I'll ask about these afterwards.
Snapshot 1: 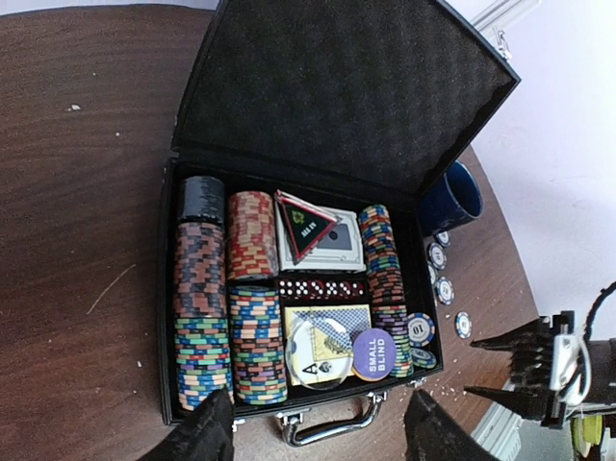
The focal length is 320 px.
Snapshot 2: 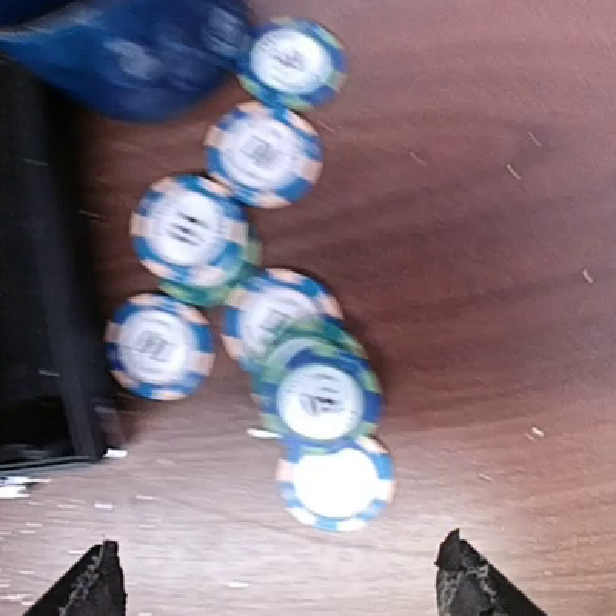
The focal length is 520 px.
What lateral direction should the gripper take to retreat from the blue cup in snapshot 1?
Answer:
left
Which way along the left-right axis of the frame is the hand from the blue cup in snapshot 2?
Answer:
right
